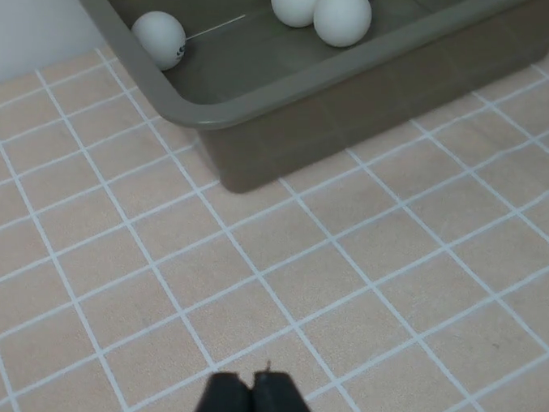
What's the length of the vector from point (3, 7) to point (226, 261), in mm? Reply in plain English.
As the crow flies, point (3, 7) to point (226, 261) is 258 mm.
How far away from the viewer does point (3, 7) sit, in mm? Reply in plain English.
The depth at point (3, 7) is 513 mm.
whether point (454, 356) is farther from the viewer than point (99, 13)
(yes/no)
no
